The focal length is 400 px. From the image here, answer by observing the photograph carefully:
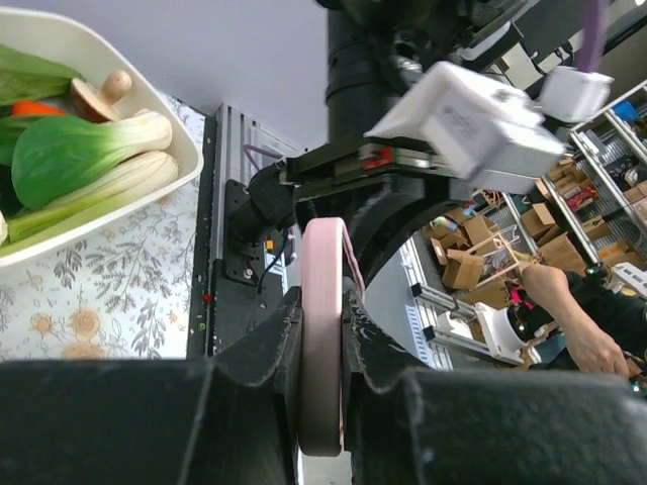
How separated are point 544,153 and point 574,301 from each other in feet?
3.055

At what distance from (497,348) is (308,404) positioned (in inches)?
40.42

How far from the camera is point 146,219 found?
1.746 ft

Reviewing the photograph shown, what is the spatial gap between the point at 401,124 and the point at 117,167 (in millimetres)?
432

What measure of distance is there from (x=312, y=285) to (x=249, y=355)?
0.040 metres

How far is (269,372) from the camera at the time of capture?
0.071 meters

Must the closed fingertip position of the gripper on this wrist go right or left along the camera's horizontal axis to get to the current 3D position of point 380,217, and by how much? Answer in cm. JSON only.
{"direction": "right", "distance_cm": 3.2}

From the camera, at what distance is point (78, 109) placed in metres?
0.516

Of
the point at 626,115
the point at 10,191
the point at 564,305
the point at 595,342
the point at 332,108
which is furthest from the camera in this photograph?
the point at 626,115

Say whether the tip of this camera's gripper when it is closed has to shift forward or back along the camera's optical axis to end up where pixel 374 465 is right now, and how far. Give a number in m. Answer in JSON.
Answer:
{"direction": "back", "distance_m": 0.089}

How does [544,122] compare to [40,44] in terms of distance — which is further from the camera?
[40,44]

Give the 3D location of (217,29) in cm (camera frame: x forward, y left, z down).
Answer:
(68.5, 18.8, -37.9)

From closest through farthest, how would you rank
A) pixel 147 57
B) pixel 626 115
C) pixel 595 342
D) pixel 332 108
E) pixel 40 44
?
pixel 332 108
pixel 40 44
pixel 147 57
pixel 595 342
pixel 626 115

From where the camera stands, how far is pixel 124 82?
53.1cm

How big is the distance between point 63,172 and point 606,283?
110.9 centimetres

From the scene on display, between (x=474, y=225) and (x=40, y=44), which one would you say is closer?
(x=40, y=44)

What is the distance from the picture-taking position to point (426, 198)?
0.218m

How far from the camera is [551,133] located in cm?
16.0

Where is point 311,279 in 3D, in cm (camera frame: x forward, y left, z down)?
(12.0, 0.4, 1.0)

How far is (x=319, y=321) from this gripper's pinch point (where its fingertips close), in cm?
3.5

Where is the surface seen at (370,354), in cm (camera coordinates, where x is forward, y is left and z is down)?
(8.4, -1.0, 2.3)

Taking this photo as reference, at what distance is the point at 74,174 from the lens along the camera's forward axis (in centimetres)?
41.5

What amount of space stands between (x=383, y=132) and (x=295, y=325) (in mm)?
118

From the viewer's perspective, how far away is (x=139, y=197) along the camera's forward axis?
49.7 cm

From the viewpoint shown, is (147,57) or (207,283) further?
(147,57)

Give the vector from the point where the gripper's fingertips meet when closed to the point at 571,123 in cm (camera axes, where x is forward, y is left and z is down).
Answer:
(1.0, -10.2, -6.9)

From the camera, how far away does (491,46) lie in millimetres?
430
